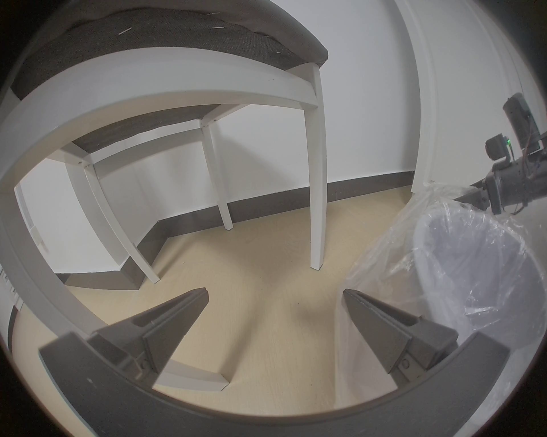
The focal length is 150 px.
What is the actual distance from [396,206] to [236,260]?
692 millimetres

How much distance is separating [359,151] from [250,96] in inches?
25.06

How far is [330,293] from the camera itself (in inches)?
11.75

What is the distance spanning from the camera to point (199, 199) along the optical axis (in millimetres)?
537

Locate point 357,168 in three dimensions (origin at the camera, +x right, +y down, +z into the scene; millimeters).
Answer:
(382, -227, 599)

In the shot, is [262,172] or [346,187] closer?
[262,172]

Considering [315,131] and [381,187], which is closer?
[315,131]

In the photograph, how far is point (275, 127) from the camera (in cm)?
46.7

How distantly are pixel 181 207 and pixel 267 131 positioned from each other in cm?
44.2

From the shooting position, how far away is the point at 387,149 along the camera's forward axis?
57.1cm

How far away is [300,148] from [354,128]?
0.256 metres

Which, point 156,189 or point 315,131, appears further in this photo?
point 156,189

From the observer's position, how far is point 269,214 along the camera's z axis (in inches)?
24.56

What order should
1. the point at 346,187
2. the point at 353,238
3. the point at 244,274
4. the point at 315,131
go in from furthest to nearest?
1. the point at 346,187
2. the point at 353,238
3. the point at 244,274
4. the point at 315,131

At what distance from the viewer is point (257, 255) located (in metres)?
0.436

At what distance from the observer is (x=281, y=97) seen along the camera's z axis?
12.1cm

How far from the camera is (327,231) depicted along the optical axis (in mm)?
485

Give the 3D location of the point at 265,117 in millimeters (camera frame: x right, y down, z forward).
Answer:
(-30, -346, 445)

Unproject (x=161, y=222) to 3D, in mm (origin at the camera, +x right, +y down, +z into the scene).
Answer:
(-483, 17, 543)

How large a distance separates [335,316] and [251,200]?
0.478m

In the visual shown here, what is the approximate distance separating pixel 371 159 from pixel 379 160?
2.13 inches

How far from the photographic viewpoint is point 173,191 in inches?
19.74

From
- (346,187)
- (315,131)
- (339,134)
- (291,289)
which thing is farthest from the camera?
(346,187)
